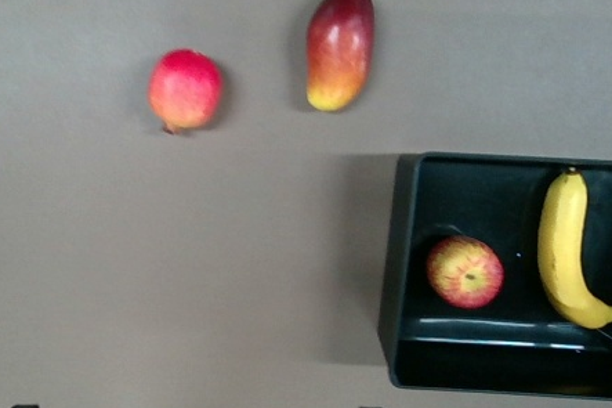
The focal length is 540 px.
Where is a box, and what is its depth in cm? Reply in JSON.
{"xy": [511, 345], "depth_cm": 63.8}
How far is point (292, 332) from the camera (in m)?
0.649
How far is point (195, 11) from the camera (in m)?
0.572
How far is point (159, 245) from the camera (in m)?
0.632
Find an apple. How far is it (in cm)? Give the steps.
Location: (466, 271)
Edges: (427, 271), (503, 271)
Apparent size = 503 - 427 = 76 px
Physical size: about 7.6 cm
Distance from the camera = focal length * physical size / apparent size = 540 * 7.6 / 76 = 54.0 cm
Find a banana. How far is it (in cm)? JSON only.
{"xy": [564, 213], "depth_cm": 56.2}
